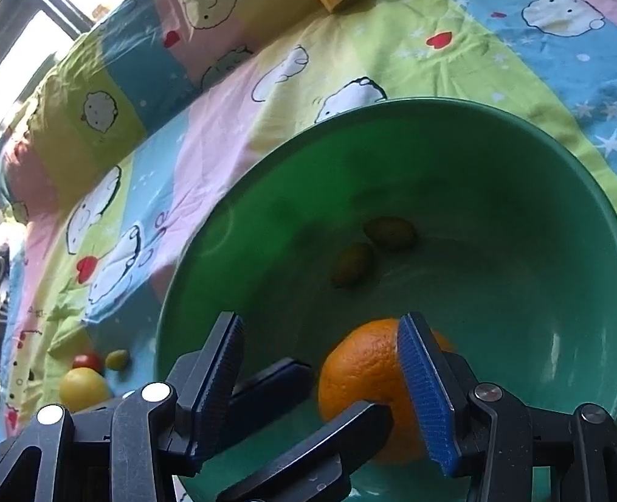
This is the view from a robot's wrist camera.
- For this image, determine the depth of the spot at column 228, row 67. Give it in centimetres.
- 51.2 cm
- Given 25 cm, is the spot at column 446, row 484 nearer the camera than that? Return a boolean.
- true
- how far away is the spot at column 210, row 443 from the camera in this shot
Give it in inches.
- 3.0 in
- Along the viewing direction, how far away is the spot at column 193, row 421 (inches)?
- 2.9 in
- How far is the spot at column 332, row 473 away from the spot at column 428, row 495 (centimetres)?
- 9.5 cm
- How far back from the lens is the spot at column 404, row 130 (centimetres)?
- 17.8 cm
